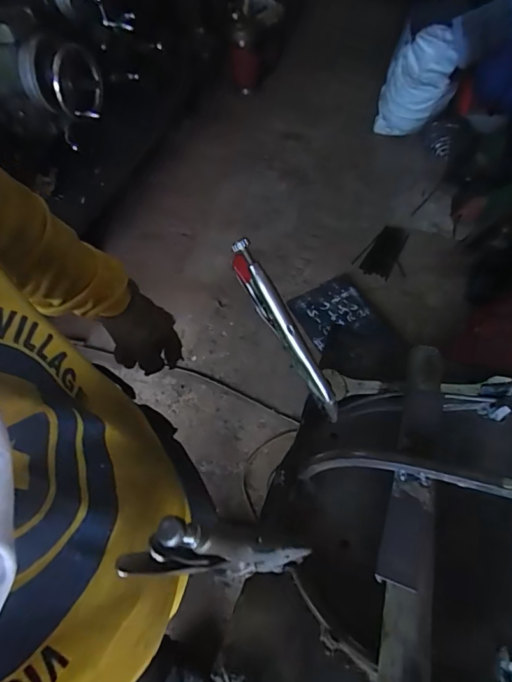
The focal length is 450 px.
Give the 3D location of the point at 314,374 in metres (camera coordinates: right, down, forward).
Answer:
(0.054, 0.029, 0.403)

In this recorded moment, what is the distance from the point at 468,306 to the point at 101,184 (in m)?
1.622

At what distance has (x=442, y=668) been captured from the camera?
33.3 cm

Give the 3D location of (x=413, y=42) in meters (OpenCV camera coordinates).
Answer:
(0.745, -1.408, 2.024)

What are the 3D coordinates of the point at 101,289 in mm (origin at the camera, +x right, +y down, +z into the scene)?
(-170, -60, 511)

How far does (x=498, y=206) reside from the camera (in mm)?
1608

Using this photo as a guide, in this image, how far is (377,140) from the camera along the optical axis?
227.9 cm

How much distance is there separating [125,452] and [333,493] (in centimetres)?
20.2

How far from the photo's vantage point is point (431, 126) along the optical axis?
2.062 m

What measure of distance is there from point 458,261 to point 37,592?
1.696 meters

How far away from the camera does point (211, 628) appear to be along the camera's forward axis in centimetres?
111.1

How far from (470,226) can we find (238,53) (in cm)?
155.3

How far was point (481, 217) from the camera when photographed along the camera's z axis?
1669 mm

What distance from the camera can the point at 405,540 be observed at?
297mm

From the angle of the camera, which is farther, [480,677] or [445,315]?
[445,315]

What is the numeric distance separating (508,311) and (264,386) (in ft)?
2.440

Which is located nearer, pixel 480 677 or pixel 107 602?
pixel 107 602

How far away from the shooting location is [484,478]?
0.976 ft

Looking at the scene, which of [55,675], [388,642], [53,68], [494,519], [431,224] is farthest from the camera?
[431,224]

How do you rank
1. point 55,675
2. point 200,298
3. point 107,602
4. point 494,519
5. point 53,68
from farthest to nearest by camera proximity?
point 200,298 > point 53,68 > point 494,519 > point 107,602 > point 55,675

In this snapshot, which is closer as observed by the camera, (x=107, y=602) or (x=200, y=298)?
(x=107, y=602)

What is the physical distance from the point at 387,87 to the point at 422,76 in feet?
0.652

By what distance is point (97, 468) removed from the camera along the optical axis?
0.875 ft
